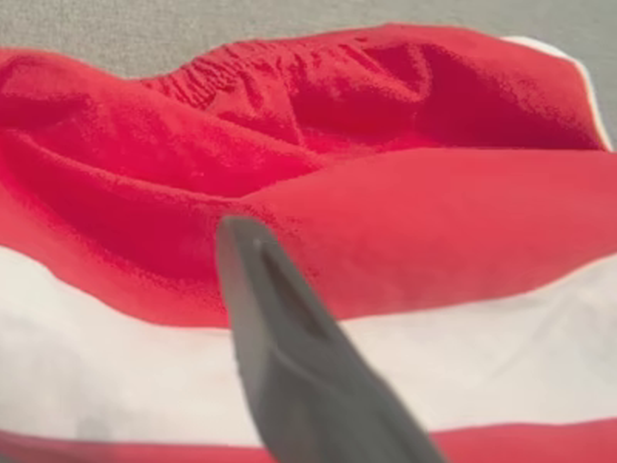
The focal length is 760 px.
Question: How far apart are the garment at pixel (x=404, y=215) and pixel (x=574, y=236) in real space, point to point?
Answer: 4.4 centimetres

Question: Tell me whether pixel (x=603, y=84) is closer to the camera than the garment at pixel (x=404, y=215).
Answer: No

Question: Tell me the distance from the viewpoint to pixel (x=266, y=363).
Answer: 8.5 centimetres

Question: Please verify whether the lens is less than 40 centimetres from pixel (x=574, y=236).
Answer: Yes

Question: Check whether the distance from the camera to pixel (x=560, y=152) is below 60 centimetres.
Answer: Yes

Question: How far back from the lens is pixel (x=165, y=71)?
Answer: 24.3 centimetres

